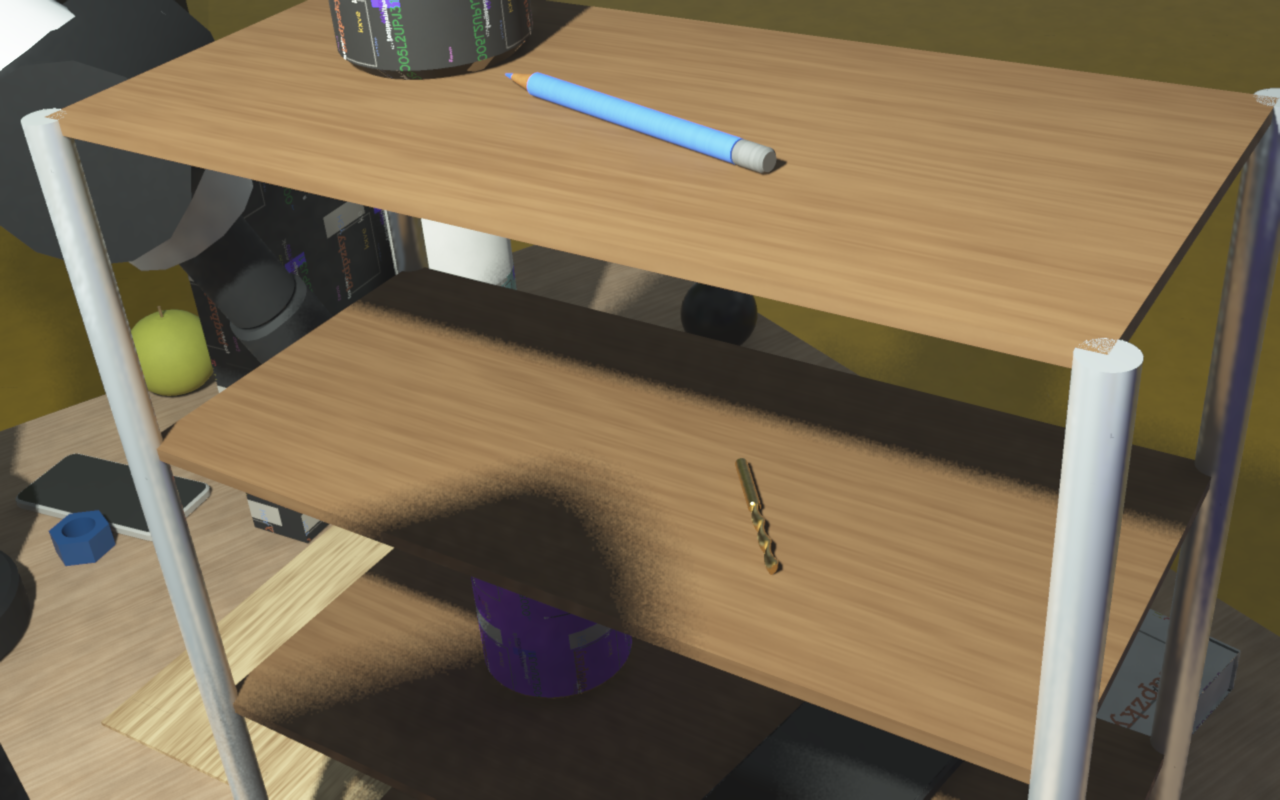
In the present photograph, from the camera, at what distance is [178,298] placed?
10.123ft

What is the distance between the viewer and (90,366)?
2872mm

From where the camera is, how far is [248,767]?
753mm

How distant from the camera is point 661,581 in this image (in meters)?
0.549

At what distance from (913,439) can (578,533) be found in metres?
0.146

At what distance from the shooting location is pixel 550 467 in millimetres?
616

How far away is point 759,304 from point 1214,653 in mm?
2028

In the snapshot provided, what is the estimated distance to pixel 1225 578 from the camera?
2.125 m

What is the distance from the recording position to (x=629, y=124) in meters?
0.514

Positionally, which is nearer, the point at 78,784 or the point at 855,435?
the point at 855,435

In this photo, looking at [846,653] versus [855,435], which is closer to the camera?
[846,653]

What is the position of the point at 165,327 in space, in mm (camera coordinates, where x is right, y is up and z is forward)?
(-402, 61, 1258)

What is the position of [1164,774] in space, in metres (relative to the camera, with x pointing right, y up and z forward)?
(0.235, -0.168, 0.667)

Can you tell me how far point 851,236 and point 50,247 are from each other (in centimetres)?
47.4

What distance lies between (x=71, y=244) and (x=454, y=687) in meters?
0.281

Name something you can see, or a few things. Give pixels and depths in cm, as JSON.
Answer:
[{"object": "ball", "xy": [718, 313], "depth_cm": 125.0}, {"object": "pen", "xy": [650, 122], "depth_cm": 50.6}]

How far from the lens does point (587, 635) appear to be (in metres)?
0.698

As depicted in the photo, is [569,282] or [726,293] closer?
[726,293]
